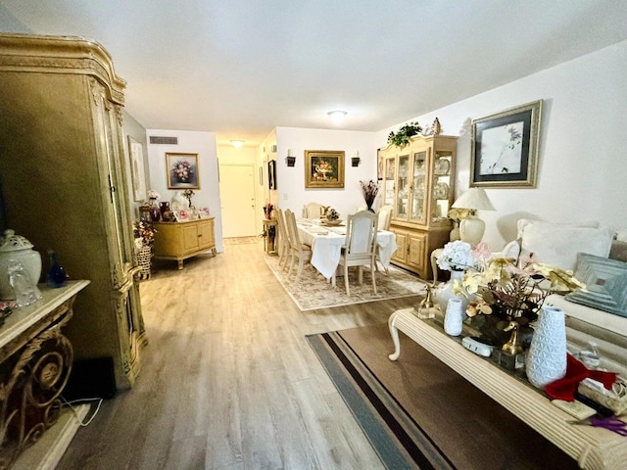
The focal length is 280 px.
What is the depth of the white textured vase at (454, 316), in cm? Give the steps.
Edges: (455, 296), (452, 336)
Actual size ≈ 22.6 cm
Apparent size = √((455 - 452)² + (336 - 296)²) = 40 px
Depth = focal length · actual size / apparent size = 280 · 22.6 / 40 = 158.2 cm
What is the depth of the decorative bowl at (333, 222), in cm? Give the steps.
Edges: (321, 222), (341, 222)
Actual size ≈ 30.6 cm
Apparent size = 341 - 321 = 20 px
Depth = focal length · actual size / apparent size = 280 · 30.6 / 20 = 428.4 cm
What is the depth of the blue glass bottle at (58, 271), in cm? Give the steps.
Edges: (53, 250), (53, 286)
Actual size ≈ 18.9 cm
Apparent size = 286 - 250 = 36 px
Depth = focal length · actual size / apparent size = 280 · 18.9 / 36 = 147.0 cm
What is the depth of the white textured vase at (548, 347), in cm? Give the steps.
Edges: (544, 306), (544, 388)
Actual size ≈ 33.3 cm
Apparent size = 388 - 306 = 82 px
Depth = focal length · actual size / apparent size = 280 · 33.3 / 82 = 113.7 cm
